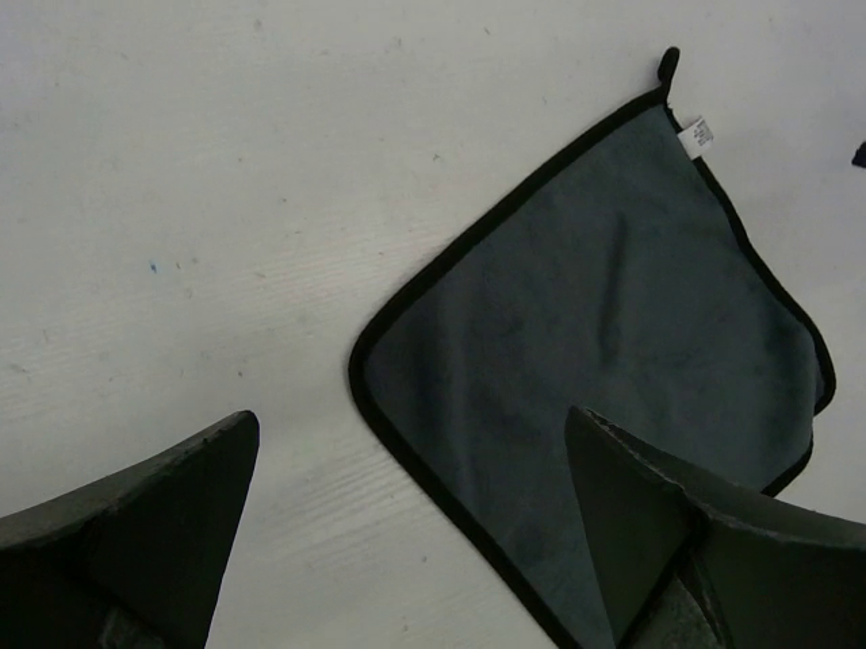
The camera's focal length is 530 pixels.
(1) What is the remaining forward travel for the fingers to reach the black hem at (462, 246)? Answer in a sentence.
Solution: Ignoring sideways offset, the black hem at (462, 246) is ahead of the fingertips along the gripper's pointing direction by 155mm.
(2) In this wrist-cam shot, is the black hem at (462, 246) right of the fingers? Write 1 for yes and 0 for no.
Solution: 1
